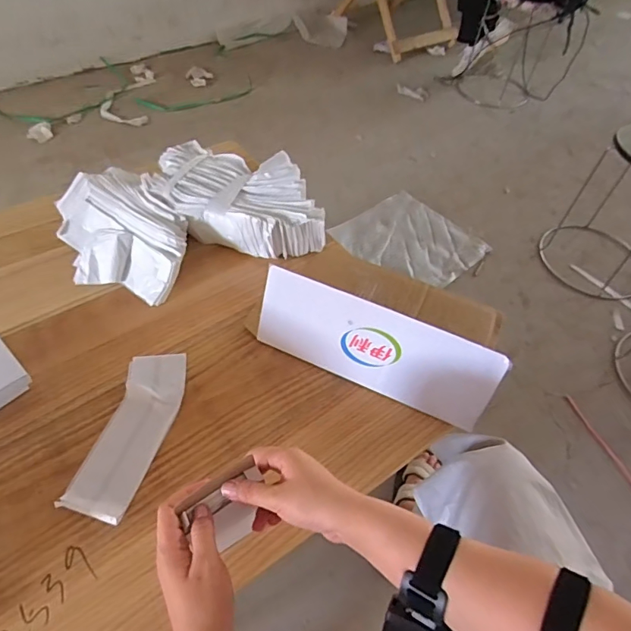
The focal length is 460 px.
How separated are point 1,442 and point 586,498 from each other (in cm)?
114.2

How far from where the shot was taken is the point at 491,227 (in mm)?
1660

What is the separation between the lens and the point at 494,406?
1.193 metres

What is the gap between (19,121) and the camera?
1.877 meters

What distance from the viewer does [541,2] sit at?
2.019m

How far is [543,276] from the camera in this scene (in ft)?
4.949

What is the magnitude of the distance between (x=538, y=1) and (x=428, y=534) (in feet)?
7.992

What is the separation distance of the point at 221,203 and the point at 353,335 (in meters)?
0.327

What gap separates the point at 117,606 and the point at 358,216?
4.497ft

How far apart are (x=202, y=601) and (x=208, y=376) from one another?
0.333 m

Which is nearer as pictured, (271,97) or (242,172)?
(242,172)

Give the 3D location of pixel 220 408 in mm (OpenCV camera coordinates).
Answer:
(-130, 127, 632)

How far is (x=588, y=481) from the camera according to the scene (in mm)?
1064

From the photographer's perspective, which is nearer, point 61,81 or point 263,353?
point 263,353

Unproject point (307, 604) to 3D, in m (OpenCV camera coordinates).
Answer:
(-0.016, 0.572, 0.916)

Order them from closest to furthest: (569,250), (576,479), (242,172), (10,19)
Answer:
1. (242,172)
2. (576,479)
3. (569,250)
4. (10,19)

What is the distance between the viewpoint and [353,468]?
58.6 cm

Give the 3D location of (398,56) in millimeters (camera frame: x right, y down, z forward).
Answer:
(445, -1387, 2476)

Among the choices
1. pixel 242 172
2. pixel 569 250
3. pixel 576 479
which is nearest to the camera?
pixel 242 172

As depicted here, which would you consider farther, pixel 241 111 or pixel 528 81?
pixel 528 81

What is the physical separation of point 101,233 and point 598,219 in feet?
5.298

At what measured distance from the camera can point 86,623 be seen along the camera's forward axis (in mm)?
483

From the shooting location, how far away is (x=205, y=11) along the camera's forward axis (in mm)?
2346
